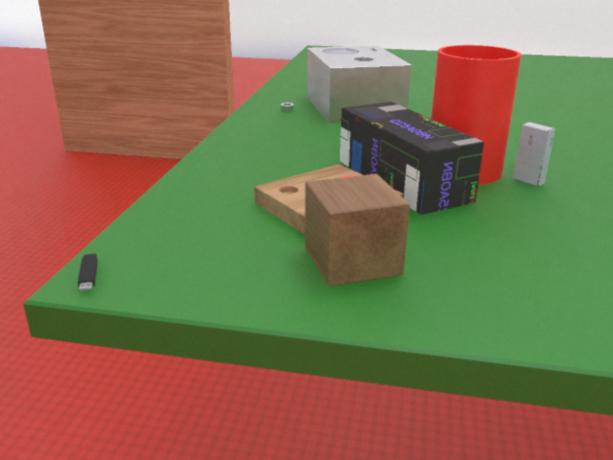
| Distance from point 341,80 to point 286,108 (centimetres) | 9 |
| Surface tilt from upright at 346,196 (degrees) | 90 |
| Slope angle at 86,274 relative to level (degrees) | 1 |
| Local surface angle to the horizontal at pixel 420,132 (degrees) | 0 |
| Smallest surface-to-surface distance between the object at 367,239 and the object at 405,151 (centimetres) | 6 |
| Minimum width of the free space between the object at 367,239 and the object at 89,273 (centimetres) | 15 |
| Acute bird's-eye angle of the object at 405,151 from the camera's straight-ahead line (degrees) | 26 |
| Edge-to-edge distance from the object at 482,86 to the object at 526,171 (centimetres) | 1 |
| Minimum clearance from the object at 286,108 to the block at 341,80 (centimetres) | 3 |
